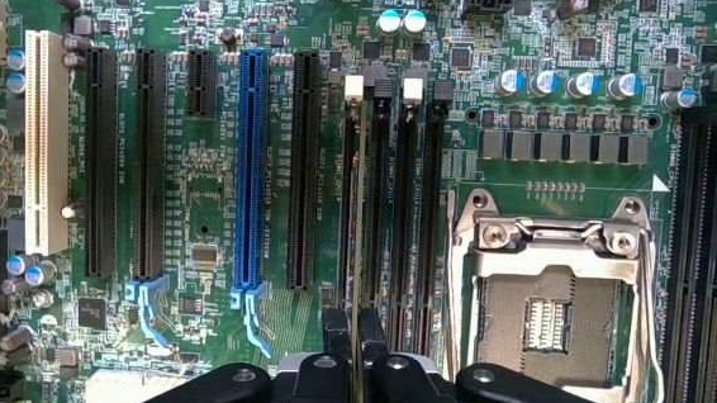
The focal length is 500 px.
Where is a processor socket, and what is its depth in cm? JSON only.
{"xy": [545, 309], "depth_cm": 19.0}
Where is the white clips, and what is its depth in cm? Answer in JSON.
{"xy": [351, 86], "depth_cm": 17.6}
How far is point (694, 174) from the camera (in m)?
0.180
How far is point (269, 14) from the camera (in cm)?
19.4
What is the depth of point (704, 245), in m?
0.184
